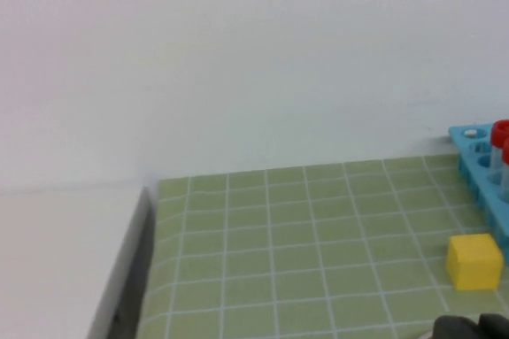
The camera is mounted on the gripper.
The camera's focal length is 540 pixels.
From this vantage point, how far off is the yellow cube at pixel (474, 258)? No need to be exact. Around 19 inches.
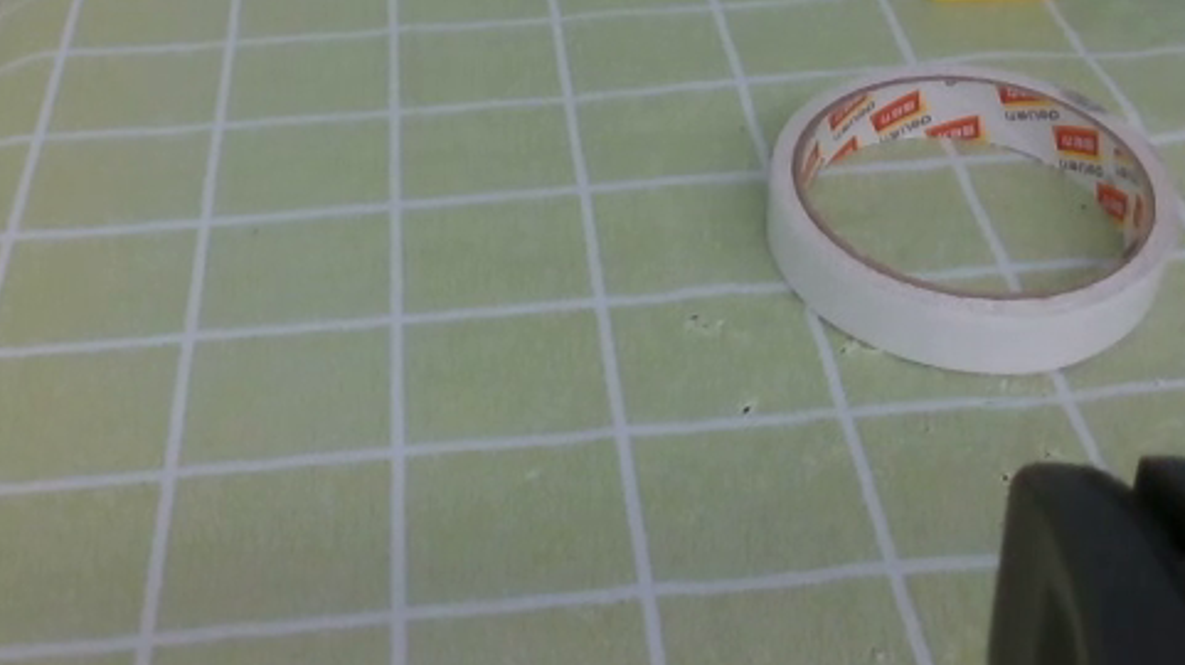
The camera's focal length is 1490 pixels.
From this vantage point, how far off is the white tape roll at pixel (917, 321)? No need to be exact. Around 13 inches.
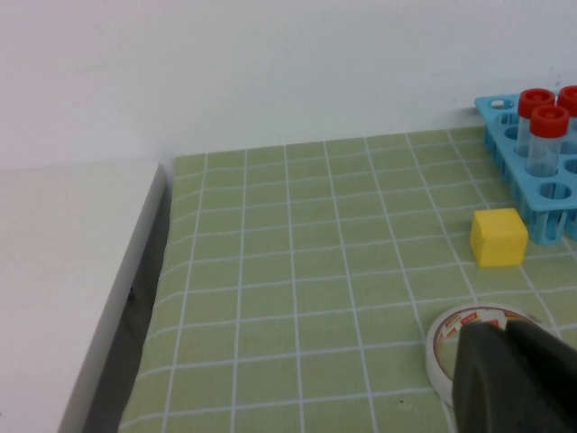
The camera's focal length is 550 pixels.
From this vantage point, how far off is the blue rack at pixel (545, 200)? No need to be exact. Around 19 inches.
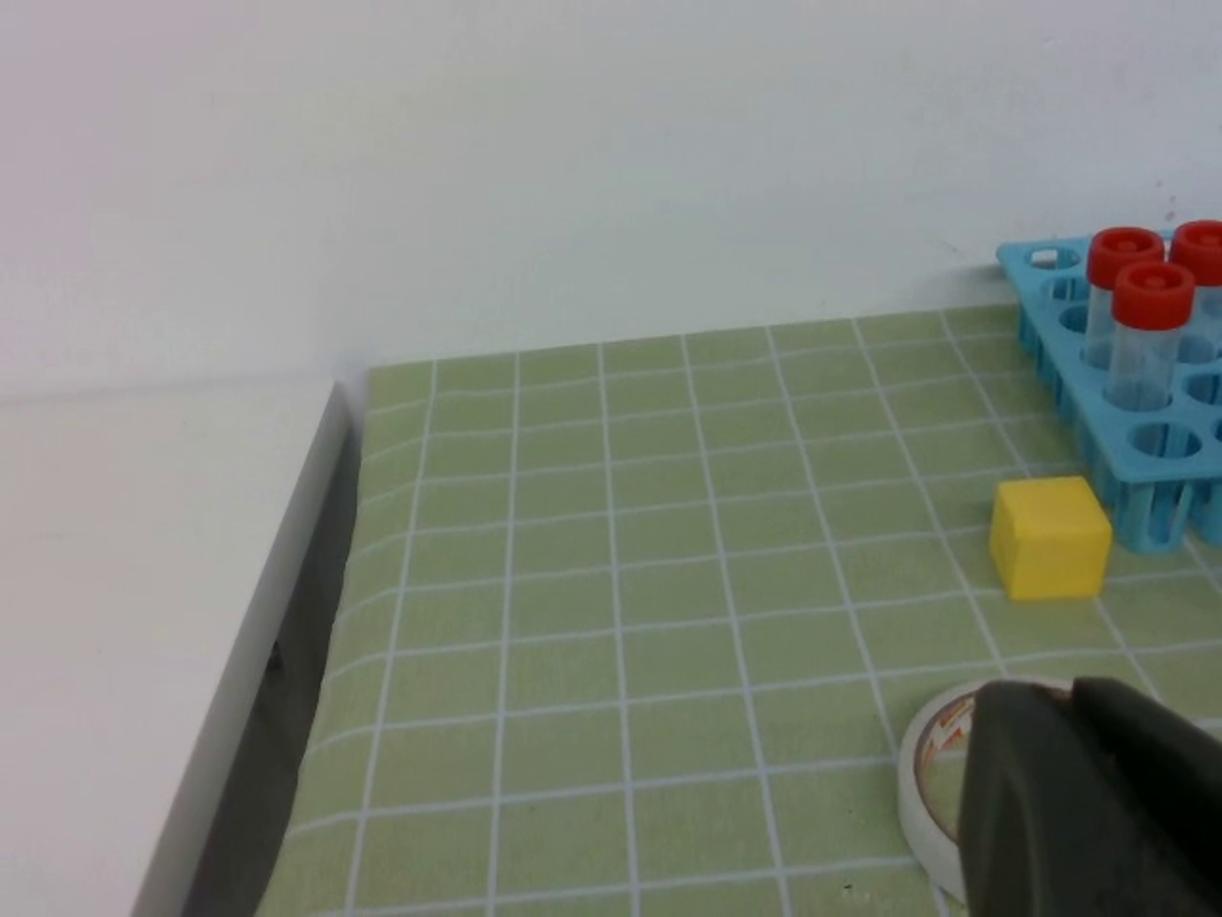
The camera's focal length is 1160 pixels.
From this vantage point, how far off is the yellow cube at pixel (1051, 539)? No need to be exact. Around 19 inches.
